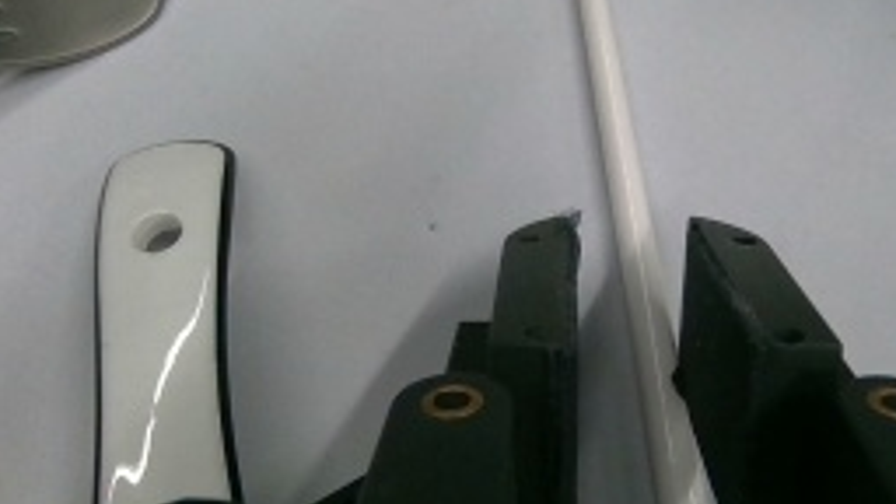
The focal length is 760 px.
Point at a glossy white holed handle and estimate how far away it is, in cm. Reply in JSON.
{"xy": [169, 463], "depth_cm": 8.7}
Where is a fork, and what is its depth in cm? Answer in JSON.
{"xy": [36, 8], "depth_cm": 12.0}
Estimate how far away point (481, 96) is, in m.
0.13
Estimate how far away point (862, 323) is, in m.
0.12
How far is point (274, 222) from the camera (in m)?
0.11
